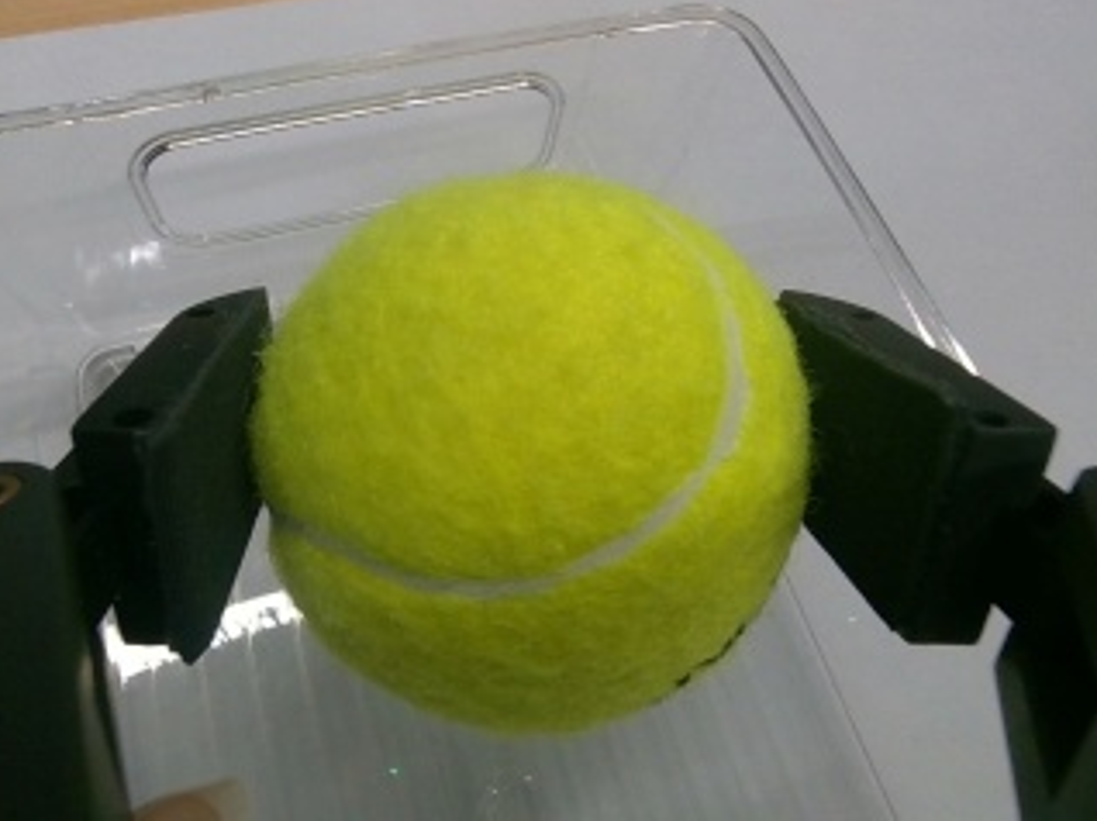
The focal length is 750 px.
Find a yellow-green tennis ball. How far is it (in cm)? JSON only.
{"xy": [529, 412], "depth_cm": 7.6}
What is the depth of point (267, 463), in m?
0.092
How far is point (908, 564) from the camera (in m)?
0.082
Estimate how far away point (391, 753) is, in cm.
15.4
